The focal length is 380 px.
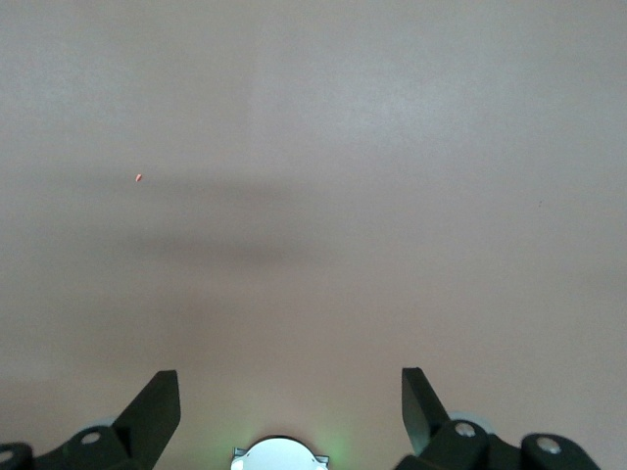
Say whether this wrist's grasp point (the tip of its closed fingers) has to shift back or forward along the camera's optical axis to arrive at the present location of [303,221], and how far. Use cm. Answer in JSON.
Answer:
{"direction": "forward", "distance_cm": 46.5}

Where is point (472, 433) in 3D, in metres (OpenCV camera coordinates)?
(0.042, 0.053, 0.101)

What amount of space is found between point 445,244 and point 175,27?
53.9cm

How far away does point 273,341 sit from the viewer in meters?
0.687

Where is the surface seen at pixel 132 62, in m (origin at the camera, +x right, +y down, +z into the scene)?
(-0.278, -0.265, 0.571)

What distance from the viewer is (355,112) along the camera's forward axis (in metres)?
0.583

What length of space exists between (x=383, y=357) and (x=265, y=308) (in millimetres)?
232

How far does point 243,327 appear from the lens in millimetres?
681

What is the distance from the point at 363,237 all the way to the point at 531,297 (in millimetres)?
314

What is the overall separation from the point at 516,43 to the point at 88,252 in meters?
0.762

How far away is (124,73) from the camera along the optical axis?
57.5cm

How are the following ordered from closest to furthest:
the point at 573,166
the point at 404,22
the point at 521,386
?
the point at 404,22
the point at 573,166
the point at 521,386

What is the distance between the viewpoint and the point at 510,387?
70.2 cm

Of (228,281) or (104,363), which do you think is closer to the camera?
(228,281)

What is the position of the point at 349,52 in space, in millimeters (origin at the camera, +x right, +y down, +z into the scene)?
(50, -275, 562)

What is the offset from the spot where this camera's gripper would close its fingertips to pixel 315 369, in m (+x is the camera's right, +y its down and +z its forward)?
(0.011, 0.187, 0.536)

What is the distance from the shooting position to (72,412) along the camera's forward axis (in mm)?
735

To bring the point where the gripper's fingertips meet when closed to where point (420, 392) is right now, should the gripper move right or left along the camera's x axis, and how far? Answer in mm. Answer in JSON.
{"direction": "right", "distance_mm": 46}

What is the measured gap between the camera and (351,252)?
641 mm

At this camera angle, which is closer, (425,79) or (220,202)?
(425,79)

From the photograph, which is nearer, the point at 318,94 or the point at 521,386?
the point at 318,94

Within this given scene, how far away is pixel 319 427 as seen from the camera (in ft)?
2.403

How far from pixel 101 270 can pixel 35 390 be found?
0.295 meters

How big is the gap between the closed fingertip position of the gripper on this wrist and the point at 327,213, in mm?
472

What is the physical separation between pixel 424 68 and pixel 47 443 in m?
0.987

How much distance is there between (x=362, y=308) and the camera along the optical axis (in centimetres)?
66.7

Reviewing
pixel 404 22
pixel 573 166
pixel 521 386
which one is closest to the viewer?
pixel 404 22
